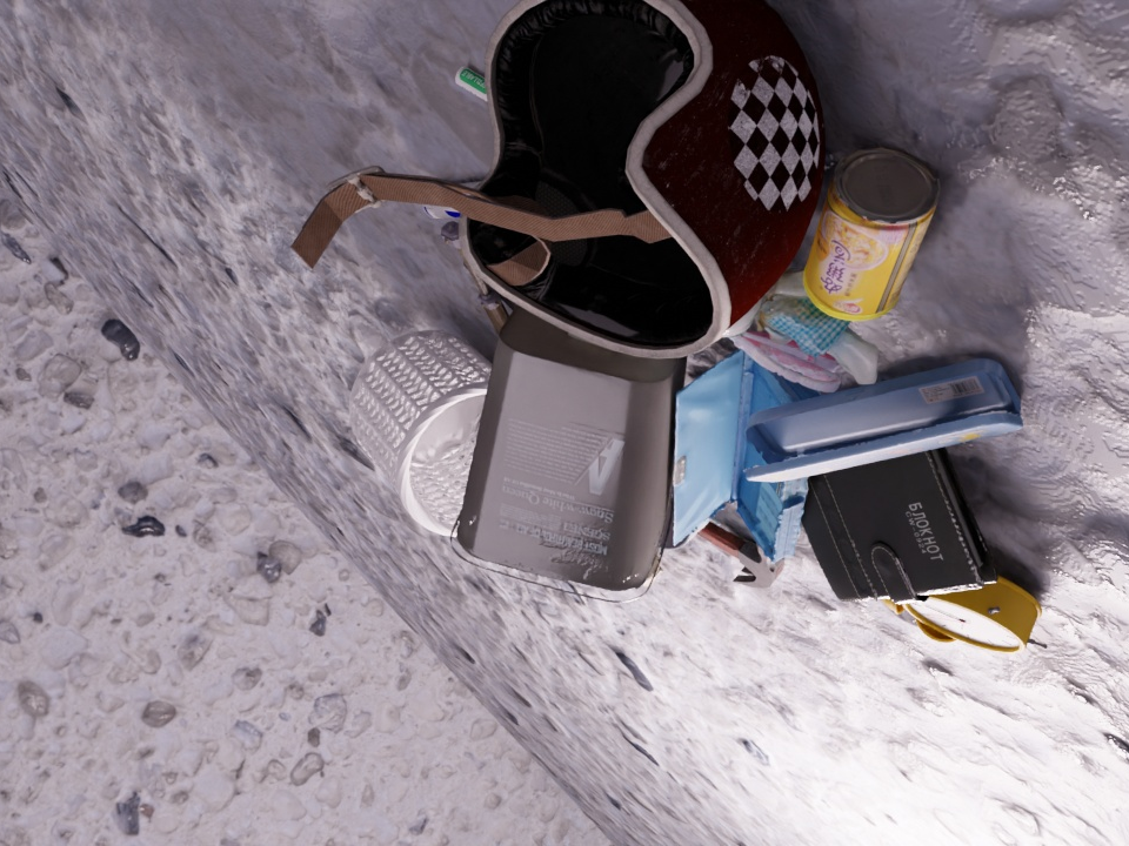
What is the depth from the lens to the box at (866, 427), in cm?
80.8
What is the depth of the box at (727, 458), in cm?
96.1
